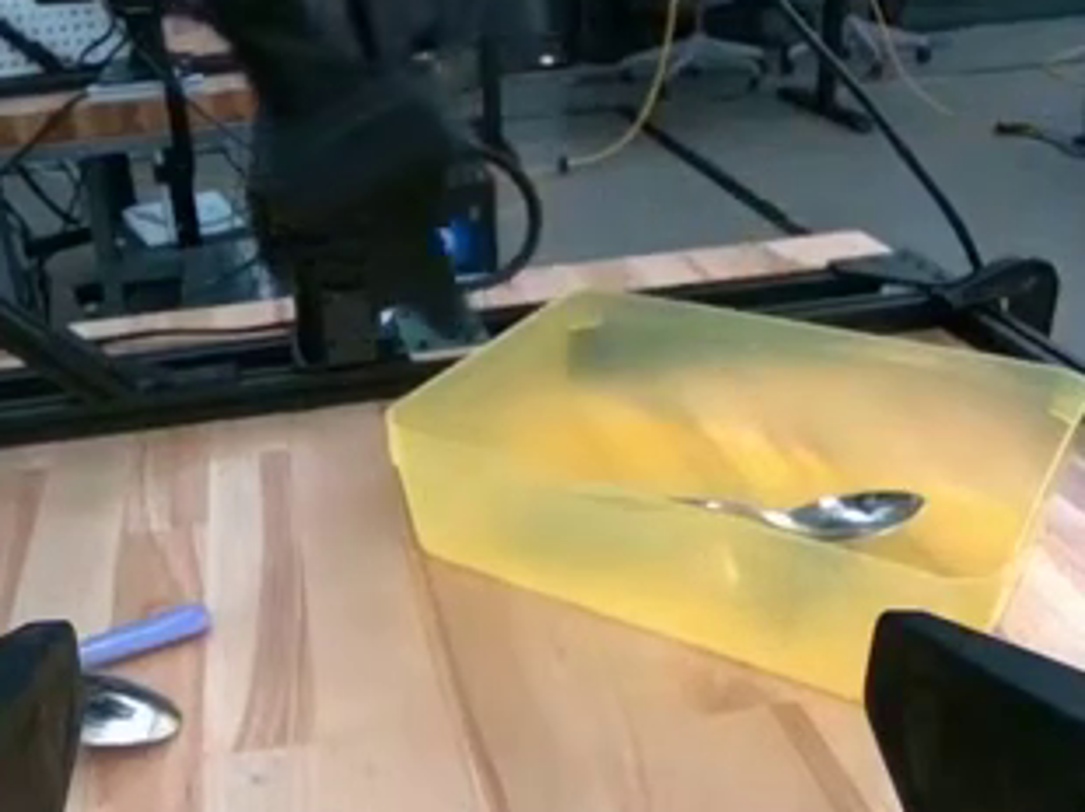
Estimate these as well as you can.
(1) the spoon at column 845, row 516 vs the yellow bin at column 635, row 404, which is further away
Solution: yellow bin
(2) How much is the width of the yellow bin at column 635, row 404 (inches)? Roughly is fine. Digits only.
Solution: 11
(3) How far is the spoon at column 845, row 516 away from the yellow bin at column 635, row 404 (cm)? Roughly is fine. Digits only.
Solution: 15
